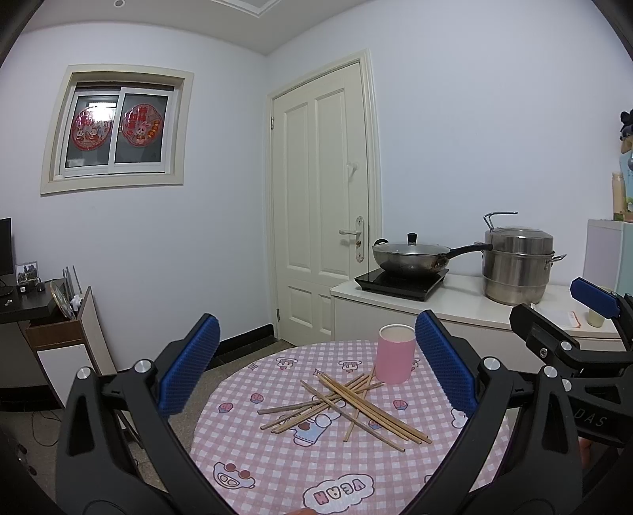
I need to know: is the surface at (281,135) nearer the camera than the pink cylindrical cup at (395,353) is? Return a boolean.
false
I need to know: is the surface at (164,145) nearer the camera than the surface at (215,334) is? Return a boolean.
false
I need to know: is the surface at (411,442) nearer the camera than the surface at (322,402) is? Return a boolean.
true
